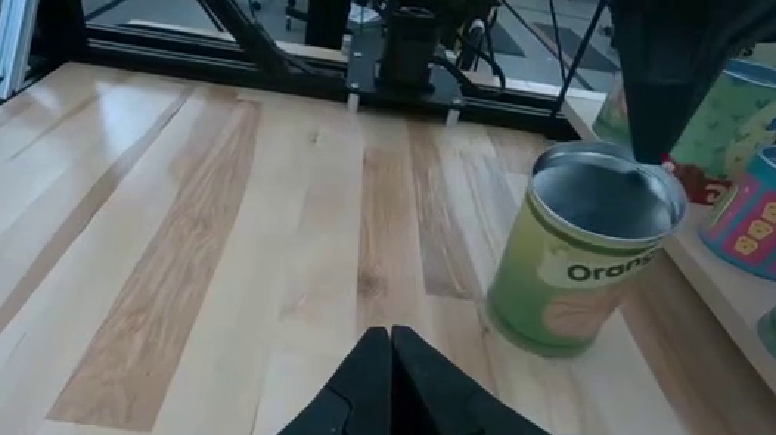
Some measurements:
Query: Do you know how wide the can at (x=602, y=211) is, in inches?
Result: about 2.5 in
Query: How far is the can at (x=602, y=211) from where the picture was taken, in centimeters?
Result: about 22.9 cm
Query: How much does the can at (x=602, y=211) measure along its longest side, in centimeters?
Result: about 11.4 cm
